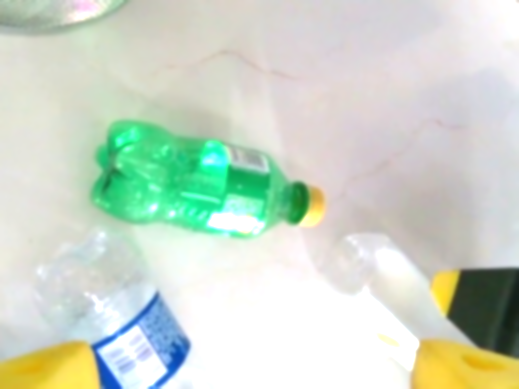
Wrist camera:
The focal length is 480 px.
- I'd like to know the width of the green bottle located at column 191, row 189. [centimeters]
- 5.7 cm.
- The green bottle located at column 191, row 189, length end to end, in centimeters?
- 14.7 cm.
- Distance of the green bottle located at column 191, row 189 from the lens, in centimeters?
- 28.4 cm.
